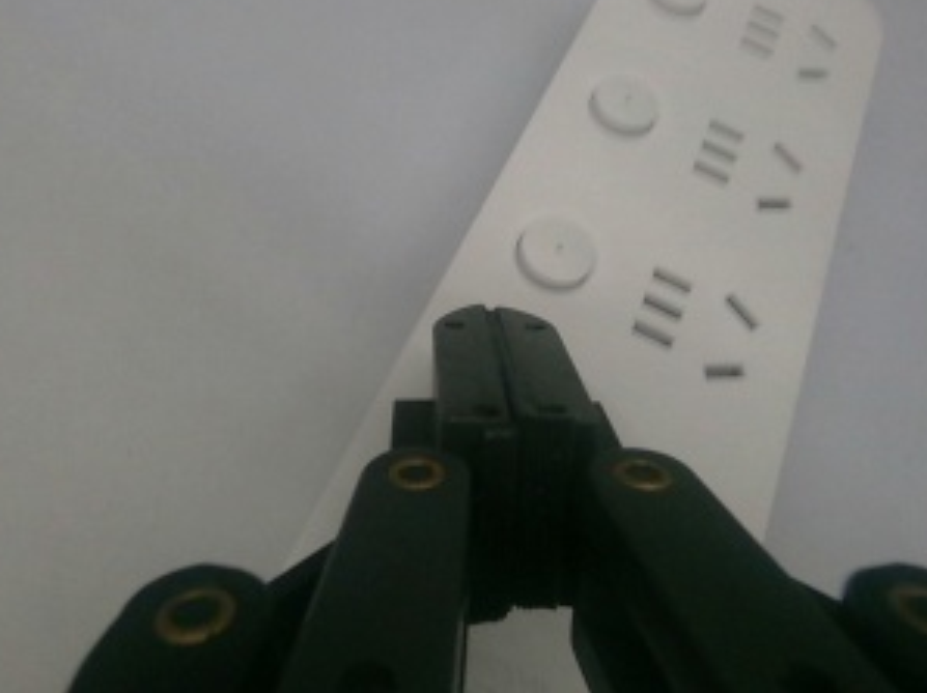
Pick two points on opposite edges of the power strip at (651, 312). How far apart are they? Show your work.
True size ≈ 6.8 cm
Endpoints: (477, 218), (797, 392)
Size in the image = √((797 - 477)² + (392 - 218)²) = 364 px
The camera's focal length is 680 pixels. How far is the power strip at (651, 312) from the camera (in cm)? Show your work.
Depth = focal length · true size / size in the image = 680 · 6.8 / 364 = 12.7 cm
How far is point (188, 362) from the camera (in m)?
0.143
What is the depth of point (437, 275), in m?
0.160
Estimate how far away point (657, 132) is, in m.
0.148
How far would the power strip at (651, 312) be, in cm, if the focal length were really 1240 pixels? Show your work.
Depth = focal length · true size / size in the image = 1240 · 6.8 / 364 = 23.2 cm
